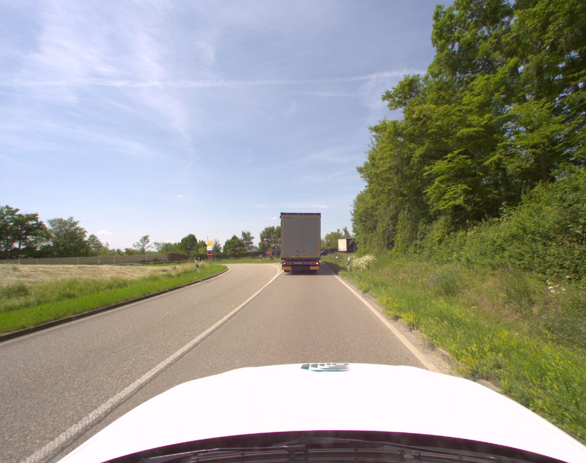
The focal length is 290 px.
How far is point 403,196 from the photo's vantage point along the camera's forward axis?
18.5 metres

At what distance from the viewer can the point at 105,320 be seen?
7411 mm

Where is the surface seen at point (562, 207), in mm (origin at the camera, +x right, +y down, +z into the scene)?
(6195, -545, 6238)

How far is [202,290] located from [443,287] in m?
9.38

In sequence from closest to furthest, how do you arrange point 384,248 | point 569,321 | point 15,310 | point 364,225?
1. point 569,321
2. point 15,310
3. point 384,248
4. point 364,225

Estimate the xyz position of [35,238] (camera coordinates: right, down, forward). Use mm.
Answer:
(-43947, 1431, 55516)

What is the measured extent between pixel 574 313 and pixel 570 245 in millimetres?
2162

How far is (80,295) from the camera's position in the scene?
10943 mm

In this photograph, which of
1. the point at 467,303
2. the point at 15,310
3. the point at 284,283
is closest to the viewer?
the point at 467,303

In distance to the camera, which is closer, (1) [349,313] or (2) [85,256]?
(1) [349,313]

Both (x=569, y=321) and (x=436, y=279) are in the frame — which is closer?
(x=569, y=321)

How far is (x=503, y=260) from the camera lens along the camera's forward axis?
26.1 ft

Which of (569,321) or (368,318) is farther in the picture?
(368,318)

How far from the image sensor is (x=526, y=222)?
7471 millimetres

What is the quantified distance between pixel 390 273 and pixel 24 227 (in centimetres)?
6000

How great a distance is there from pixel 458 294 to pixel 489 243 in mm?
2011

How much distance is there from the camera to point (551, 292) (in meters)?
5.28

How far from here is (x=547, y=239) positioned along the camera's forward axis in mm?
6684

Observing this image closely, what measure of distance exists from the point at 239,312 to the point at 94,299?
4.69 meters

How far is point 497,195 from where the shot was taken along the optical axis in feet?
50.2

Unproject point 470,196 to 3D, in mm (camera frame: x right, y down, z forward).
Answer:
(9719, -1897, 15339)

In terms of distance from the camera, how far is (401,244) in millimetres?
18668

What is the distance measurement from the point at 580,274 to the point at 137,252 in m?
67.4
